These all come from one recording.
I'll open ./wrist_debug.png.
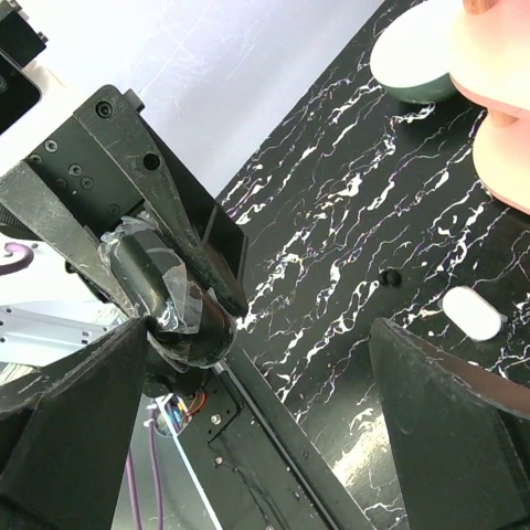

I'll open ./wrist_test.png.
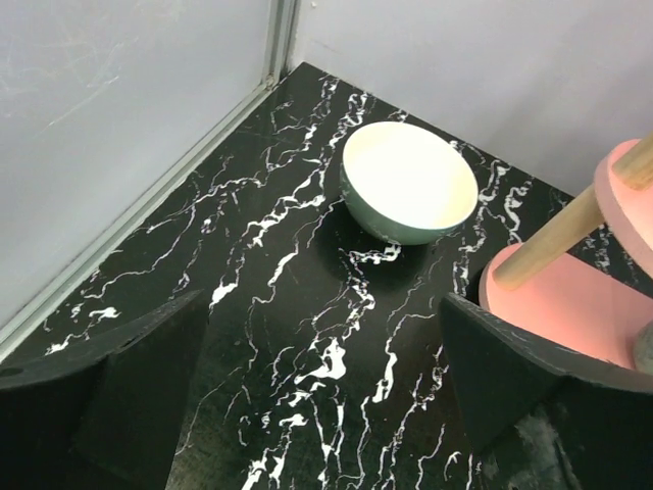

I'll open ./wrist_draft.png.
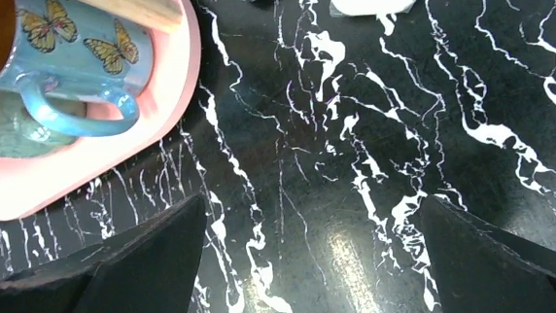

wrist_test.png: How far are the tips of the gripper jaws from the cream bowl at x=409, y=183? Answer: 14.2 inches
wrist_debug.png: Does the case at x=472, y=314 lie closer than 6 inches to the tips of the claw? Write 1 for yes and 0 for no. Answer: 0
